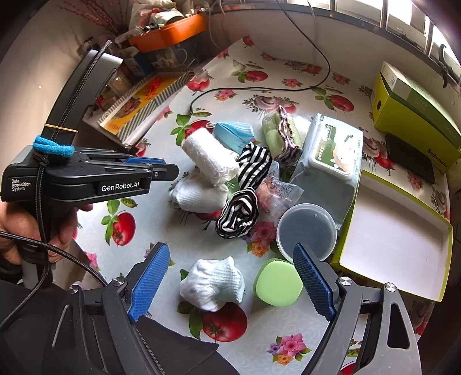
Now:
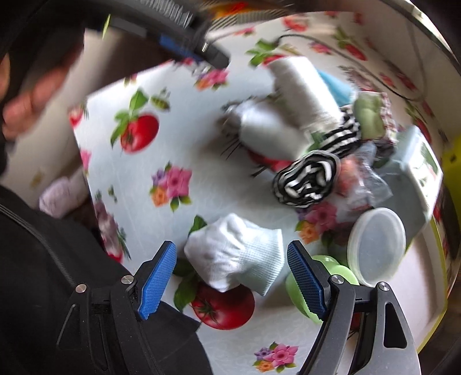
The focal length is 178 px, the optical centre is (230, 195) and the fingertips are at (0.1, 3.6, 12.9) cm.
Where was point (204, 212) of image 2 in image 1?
[184, 266]
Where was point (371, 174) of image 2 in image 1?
[282, 185]
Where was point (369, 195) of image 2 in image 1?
[286, 201]
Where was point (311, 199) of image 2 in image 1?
[243, 227]
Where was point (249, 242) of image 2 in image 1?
[212, 272]
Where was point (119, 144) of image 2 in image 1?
[113, 241]
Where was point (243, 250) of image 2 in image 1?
[210, 278]
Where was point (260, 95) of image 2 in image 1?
[189, 169]
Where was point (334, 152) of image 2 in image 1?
[250, 185]
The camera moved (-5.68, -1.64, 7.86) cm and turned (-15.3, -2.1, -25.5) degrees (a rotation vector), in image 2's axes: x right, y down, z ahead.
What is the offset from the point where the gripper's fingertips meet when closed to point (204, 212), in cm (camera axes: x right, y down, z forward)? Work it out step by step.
Same point in image 1: (184, 266)
Lens distortion: too large to triangulate
Depth ~ 18.7 cm
Right of the camera = (x - centre x) * depth / focal length = (204 - 230) * 18.7 / 178 = -2.7 cm
Down from the camera = (y - centre y) * depth / focal length = (212 - 195) * 18.7 / 178 = 1.8 cm
Offset = (right, down, depth) - fingertips = (-2.7, 1.8, 18.7) - (0.1, 3.6, 12.9) = (-2.8, -1.8, 5.8) cm
Would the fingertips close on that exact spot? no
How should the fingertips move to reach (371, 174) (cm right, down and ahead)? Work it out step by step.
Same point in image 1: (282, 185)
Lens distortion: too large to triangulate
Depth ~ 13.7 cm
Right of the camera ~ 14.4 cm
Down from the camera ~ -2.2 cm
Offset = (right, down, depth) - fingertips = (14.4, -2.2, 13.7) - (0.1, 3.6, 12.9) = (14.3, -5.8, 0.8) cm
Would the fingertips close on that exact spot? no
